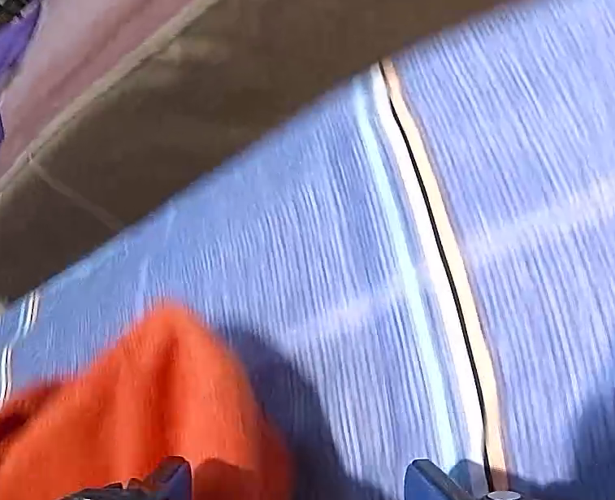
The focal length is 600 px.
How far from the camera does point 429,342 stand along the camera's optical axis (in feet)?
0.652

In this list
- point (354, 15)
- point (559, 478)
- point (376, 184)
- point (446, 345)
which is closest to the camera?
point (559, 478)

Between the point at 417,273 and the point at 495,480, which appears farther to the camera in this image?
the point at 417,273

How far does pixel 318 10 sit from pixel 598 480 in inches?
23.24

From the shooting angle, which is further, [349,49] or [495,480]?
[349,49]

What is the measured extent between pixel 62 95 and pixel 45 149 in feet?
0.240

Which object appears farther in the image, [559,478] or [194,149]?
[194,149]

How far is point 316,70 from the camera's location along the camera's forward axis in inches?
26.59

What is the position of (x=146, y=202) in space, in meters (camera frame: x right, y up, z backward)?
(-0.199, 0.062, -0.738)

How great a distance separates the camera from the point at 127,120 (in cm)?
67.3

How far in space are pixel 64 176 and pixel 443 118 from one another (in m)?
0.585

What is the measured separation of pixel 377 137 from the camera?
0.250 meters

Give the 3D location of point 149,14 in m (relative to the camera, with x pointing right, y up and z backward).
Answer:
(-0.180, 0.276, -0.652)

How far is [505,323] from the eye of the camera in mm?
184

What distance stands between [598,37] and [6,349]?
40.3 cm

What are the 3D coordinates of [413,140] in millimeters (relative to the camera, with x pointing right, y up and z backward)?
(42, 44, -237)

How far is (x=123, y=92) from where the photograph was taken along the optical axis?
0.652m

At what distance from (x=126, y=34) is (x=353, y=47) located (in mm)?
263

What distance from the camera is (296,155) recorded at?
28.1 centimetres

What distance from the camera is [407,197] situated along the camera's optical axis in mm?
228

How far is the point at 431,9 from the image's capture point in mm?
651

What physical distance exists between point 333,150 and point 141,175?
500 mm

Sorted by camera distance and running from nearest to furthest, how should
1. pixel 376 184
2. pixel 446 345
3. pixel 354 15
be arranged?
pixel 446 345 < pixel 376 184 < pixel 354 15
